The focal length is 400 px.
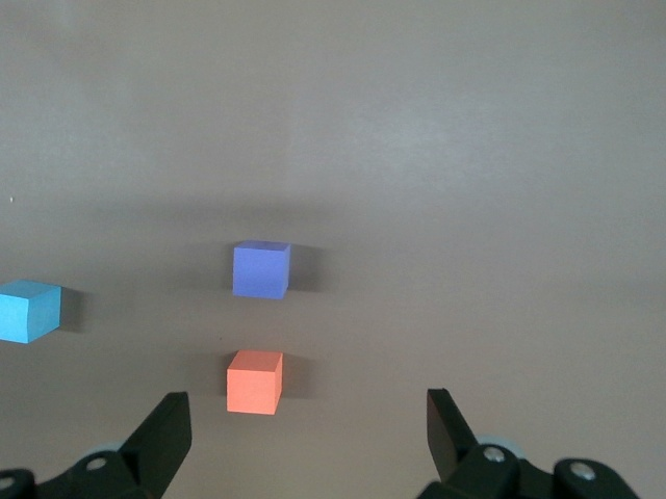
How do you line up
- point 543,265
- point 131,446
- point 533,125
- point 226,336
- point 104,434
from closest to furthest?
point 131,446 → point 533,125 → point 543,265 → point 226,336 → point 104,434

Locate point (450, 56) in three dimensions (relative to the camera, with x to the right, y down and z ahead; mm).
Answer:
(139, -236, 485)

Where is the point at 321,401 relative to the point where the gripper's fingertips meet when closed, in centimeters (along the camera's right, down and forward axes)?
(-1.0, 15.9, 41.9)

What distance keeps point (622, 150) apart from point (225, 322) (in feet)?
1.855

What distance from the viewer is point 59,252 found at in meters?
0.552

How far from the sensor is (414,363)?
56.5 cm

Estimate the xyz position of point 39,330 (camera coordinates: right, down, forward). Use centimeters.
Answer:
(-39.7, 10.6, 53.3)

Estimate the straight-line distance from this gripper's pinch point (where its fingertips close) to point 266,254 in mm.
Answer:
326

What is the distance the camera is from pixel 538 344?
0.553 meters

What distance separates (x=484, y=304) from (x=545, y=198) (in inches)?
6.25

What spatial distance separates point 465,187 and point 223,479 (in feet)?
1.835

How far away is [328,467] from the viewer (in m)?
0.603

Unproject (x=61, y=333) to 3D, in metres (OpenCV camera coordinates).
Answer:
(-0.395, 0.119, 0.576)

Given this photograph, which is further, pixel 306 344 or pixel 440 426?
pixel 306 344

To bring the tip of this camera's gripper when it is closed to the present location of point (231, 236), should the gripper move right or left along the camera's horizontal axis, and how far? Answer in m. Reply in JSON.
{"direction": "left", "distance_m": 0.128}

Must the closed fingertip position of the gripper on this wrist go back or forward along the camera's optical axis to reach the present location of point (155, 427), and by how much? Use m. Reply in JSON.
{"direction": "back", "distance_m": 0.042}

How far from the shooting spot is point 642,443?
1.890 ft

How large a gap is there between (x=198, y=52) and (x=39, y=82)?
21.1 centimetres

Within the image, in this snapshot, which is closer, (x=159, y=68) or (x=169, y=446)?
(x=169, y=446)

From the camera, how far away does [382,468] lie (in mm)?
600

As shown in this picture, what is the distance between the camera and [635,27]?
1.549 ft

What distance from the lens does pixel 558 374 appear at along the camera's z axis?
561 mm

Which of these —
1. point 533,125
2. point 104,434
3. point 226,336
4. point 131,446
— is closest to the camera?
point 131,446

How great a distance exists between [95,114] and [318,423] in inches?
20.51

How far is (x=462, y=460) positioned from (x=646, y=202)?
553 millimetres

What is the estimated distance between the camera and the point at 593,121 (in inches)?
19.44

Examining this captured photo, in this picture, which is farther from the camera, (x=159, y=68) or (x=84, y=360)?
(x=84, y=360)
